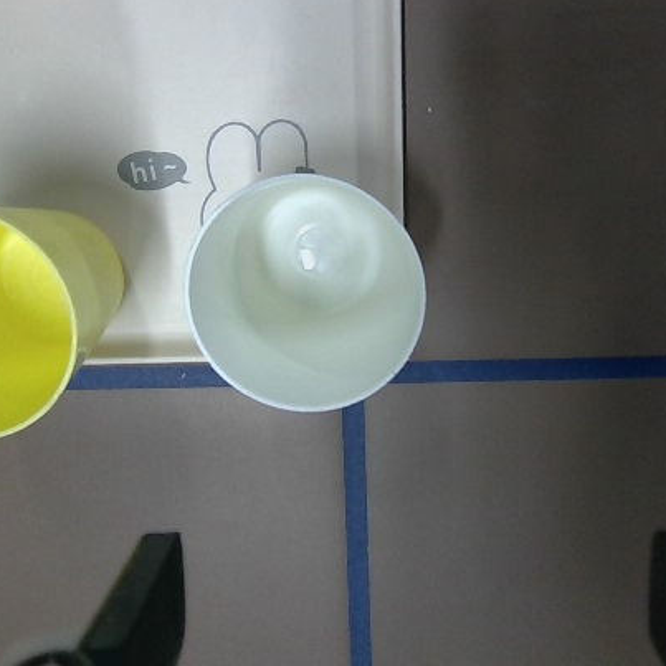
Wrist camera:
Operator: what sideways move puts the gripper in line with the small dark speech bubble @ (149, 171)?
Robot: 0.102m to the left
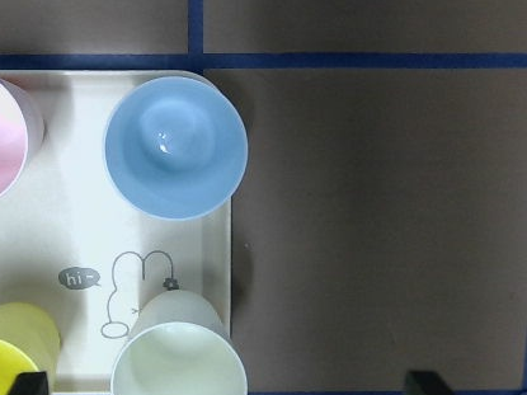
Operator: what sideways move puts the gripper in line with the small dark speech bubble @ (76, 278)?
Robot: 0.089m to the left
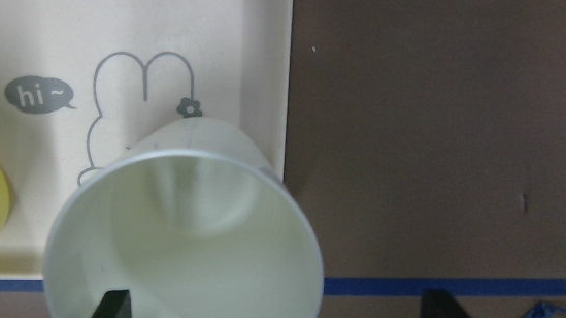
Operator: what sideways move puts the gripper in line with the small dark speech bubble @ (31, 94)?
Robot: 0.102m to the left
